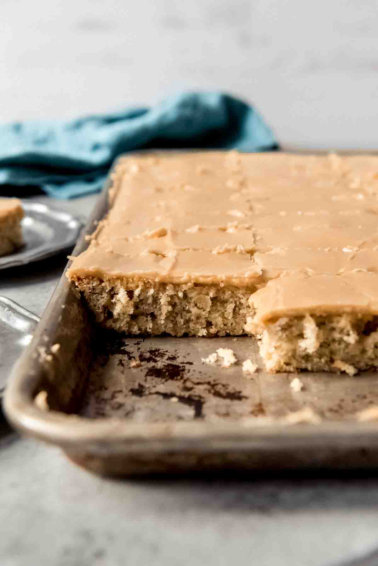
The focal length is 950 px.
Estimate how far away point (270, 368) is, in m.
0.422
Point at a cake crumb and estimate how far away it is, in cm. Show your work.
Position in the image: (302, 417)
Endpoints: (284, 417), (319, 416)
Apparent span = sqrt((319 - 284)**2 + (417 - 416)**2) = 35 px
Real span ~ 1.3 cm
Depth = focal length * real span / apparent span = 950 * 1.3 / 35 = 35.3 cm
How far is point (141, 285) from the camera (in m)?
0.453
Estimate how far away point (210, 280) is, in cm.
44.6
